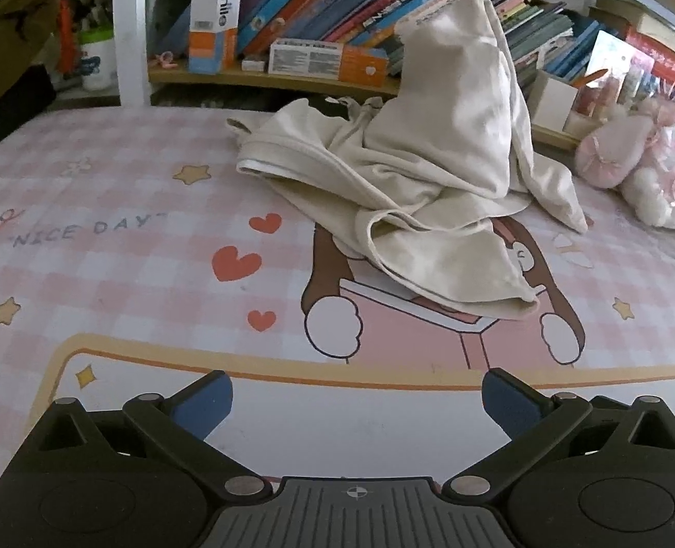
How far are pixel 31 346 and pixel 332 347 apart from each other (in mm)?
190

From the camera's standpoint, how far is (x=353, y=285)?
25.1cm

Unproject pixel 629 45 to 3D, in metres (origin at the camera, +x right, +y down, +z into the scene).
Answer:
(0.421, -0.342, 0.369)

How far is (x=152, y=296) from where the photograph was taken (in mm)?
222

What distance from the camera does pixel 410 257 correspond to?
0.837 ft

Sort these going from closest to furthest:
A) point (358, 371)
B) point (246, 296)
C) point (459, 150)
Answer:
point (358, 371), point (246, 296), point (459, 150)

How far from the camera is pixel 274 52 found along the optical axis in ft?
1.34

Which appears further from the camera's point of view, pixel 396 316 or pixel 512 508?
pixel 396 316

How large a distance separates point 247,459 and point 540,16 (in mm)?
581

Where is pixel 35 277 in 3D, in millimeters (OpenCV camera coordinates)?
(-219, 1, 217)

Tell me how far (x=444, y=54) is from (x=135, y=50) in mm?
370

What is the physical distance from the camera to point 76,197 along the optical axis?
0.936 ft

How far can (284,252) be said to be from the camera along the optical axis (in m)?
0.27

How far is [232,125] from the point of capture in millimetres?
352

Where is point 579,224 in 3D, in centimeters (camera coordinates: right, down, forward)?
(24.4, -5.2, 33.4)

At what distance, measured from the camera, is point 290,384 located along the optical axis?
195mm

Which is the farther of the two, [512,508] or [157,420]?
[157,420]

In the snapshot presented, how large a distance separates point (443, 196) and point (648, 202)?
1.042 ft

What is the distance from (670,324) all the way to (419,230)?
0.27 m

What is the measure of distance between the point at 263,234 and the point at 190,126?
0.692 feet

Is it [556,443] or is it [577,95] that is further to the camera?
[577,95]

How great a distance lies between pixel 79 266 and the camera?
0.23m

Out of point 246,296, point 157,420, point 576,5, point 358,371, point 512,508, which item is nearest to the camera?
point 512,508
